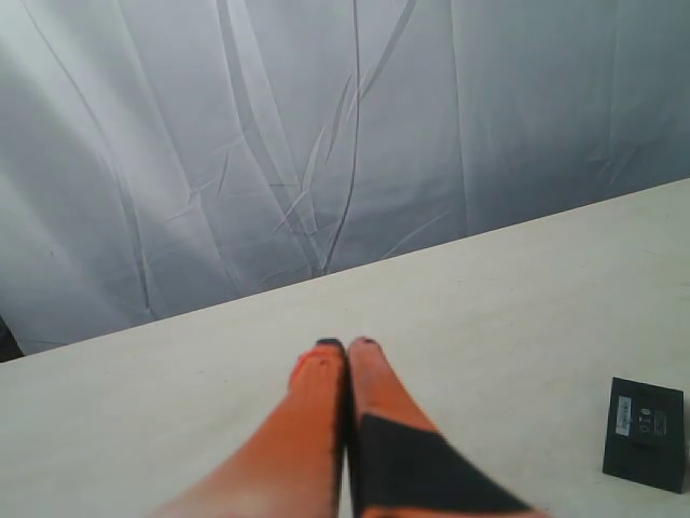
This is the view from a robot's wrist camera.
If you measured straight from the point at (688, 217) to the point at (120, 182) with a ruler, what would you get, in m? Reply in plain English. ~0.771 m
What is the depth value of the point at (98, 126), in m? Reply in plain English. Somewhere near 0.689 m.
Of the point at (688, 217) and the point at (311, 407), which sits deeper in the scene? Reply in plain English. The point at (688, 217) lies farther out.
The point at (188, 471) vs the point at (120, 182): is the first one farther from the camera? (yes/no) no
